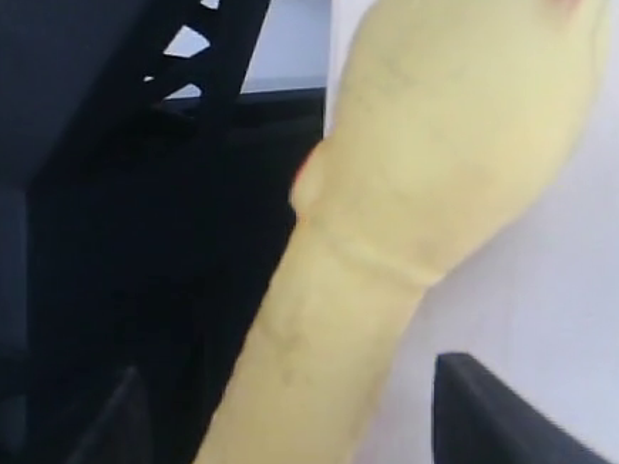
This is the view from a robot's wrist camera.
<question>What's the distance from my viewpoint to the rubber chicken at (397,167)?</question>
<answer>Roughly 11.0 cm</answer>
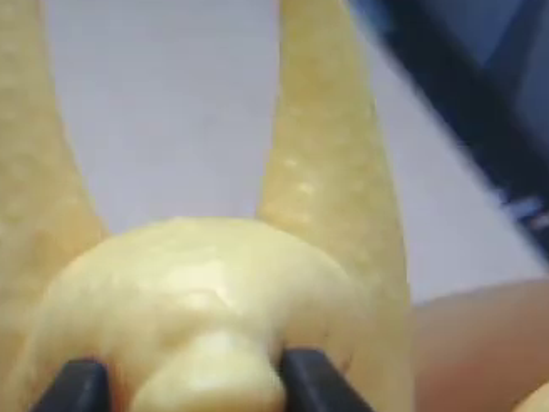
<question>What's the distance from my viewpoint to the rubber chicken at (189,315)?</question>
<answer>Roughly 11.3 cm</answer>
